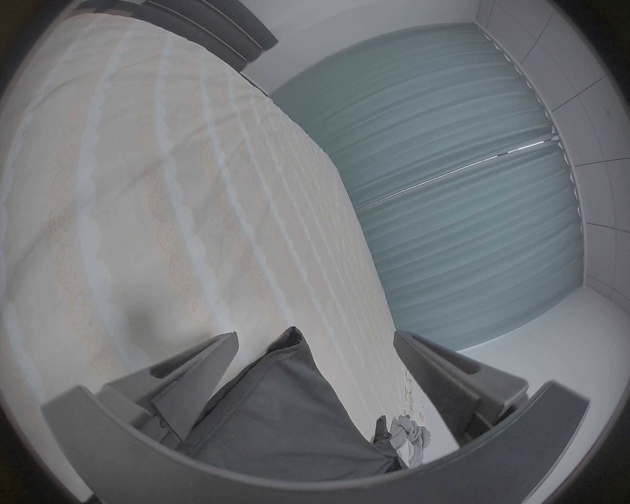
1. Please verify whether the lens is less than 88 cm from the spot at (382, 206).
No.
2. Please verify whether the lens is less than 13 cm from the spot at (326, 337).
No.
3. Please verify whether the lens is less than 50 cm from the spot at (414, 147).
No.
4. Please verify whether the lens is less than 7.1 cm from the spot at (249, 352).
No.
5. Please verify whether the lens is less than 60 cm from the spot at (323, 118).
No.
